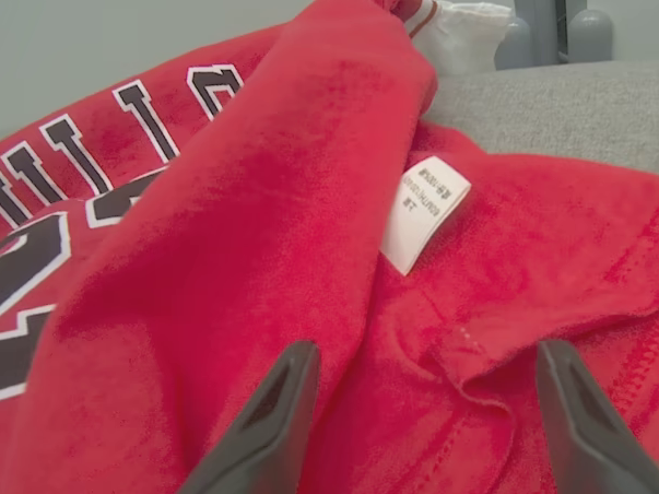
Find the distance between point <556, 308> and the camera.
112 mm

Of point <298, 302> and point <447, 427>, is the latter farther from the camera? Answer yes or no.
no

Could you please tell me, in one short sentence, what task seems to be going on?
The gripper seems to be handling a piece of clothing.

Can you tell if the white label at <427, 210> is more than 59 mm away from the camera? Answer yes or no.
yes

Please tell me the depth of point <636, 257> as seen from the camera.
112 mm

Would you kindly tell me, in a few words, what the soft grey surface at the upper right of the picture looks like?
Grey fabric

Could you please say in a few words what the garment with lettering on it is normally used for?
Wearing on the body

